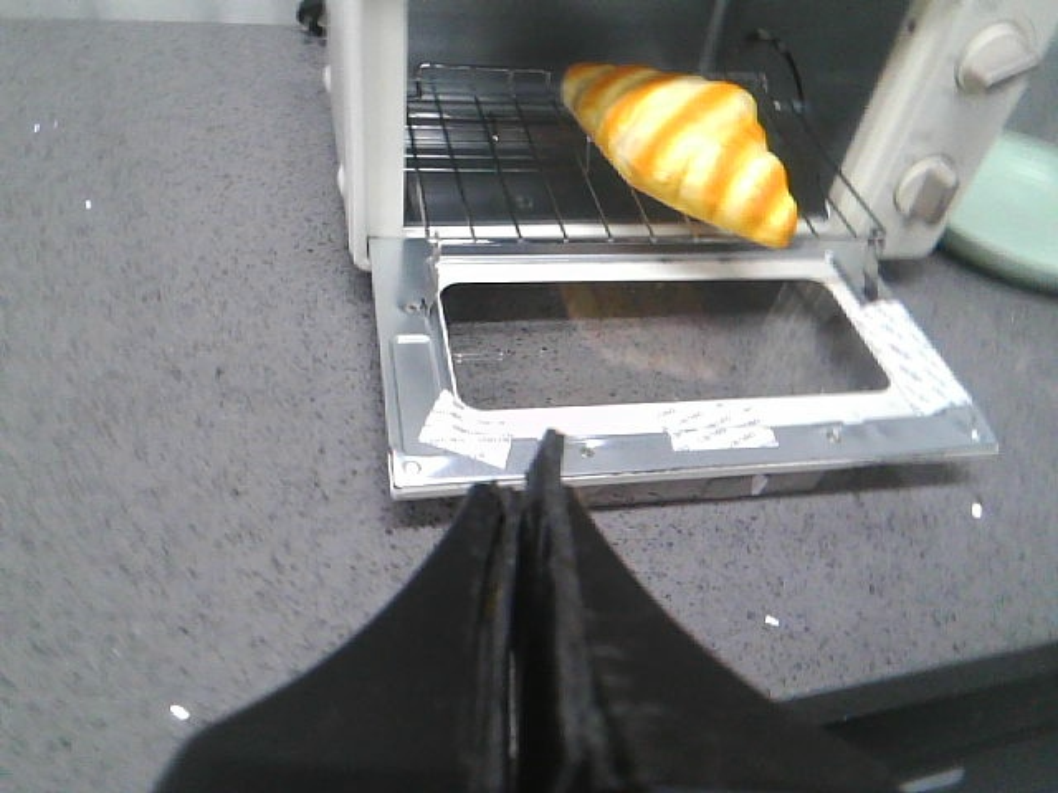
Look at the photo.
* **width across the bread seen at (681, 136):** 2.5 in
